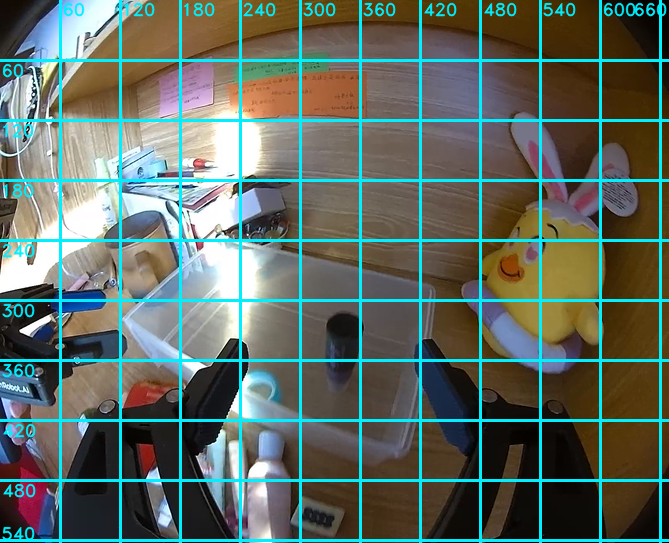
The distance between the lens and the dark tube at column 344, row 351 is 175 mm.
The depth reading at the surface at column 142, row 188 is 296 mm.
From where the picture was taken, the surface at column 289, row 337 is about 278 mm away.
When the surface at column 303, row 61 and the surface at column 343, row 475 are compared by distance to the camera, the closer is the surface at column 343, row 475.
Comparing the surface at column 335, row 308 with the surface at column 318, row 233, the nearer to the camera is the surface at column 335, row 308.
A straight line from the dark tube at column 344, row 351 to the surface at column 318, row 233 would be 248 mm long.
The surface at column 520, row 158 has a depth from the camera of 227 mm.
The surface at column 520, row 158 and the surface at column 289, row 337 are 352 mm apart.
